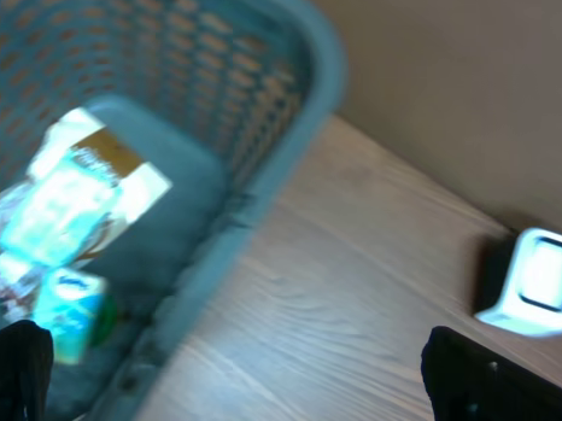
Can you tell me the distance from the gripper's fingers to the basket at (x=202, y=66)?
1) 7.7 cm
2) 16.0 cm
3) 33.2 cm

3)

